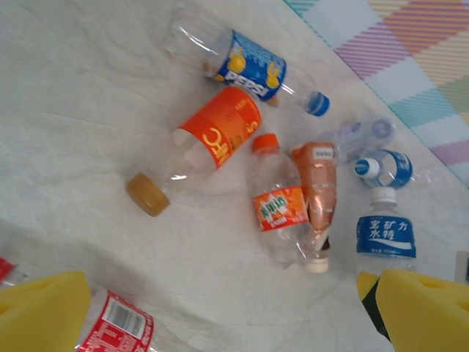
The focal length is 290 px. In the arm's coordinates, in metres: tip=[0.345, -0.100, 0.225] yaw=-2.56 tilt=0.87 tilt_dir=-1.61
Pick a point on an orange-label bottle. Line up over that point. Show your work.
Orange-label bottle: pixel (229, 120)
Going straight down, the gripper lands at: (103, 256)
Gap right in the image: about 0.091 m
Gap up in the image: about 0.127 m
Image right, in the arm's axes = (cos(yaw), sin(yaw)) = (cos(-2.56), sin(-2.56)) = (-0.836, -0.549)
Image up, in the arm's axes = (-sin(yaw), cos(yaw)) = (0.549, -0.836)
Move = gap right * image right + gap up * image up = 0.091 * (-0.836, -0.549) + 0.127 * (0.549, -0.836) = (-0.006, -0.156) m
Goal = tip + move = (0.345, -0.100) + (-0.006, -0.156) = (0.339, -0.256) m
Length of the move = sqrt((-0.006)^2 + (-0.156)^2) = 0.156 m
Lined up already (within 0.02 m)? 0.156 >= 0.02, so no
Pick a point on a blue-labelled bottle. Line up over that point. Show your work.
Blue-labelled bottle: pixel (207, 45)
Going straight down, the gripper lands at: (103, 256)
Gap right in the image: about 0.072 m
Gap up in the image: about 0.208 m
Image right, in the arm's axes = (cos(yaw), sin(yaw)) = (cos(-2.56), sin(-2.56)) = (-0.836, -0.549)
Image up, in the arm's axes = (-sin(yaw), cos(yaw)) = (0.549, -0.836)
Move = gap right * image right + gap up * image up = 0.072 * (-0.836, -0.549) + 0.208 * (0.549, -0.836) = (0.054, -0.213) m
Goal = tip + move = (0.345, -0.100) + (0.054, -0.213) = (0.399, -0.313) m
Length of the move = sqrt(0.054^2 + (-0.213)^2) = 0.220 m
Lined up already (within 0.02 m)? 0.220 >= 0.02, so no
